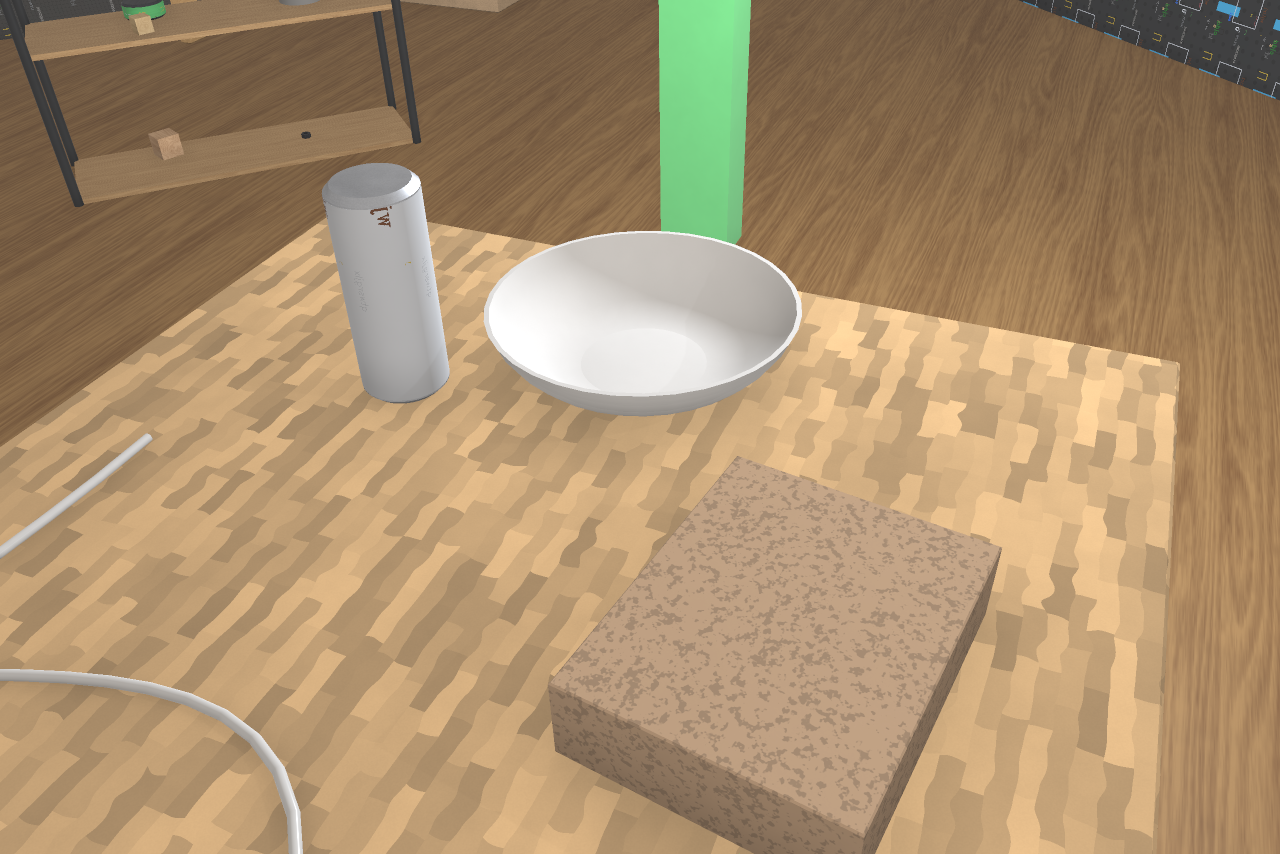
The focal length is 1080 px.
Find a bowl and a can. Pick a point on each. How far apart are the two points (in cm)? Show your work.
Bowl: at (642, 321), depth ≈ 70.8 cm
Can: at (388, 280), depth ≈ 59.4 cm
Gap across the image ≈ 14.1 cm
Depth gap = 70.8 - 59.4 = 11.4 cm
Distance = sqrt(gap across the image^2 + depth gap^2) = sqrt(14.1^2 + 11.4^2) = 18.1 cm
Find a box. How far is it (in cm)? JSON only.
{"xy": [778, 663], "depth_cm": 42.7}
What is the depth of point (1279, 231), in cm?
212.6
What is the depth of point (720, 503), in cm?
50.4
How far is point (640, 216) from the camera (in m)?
2.235
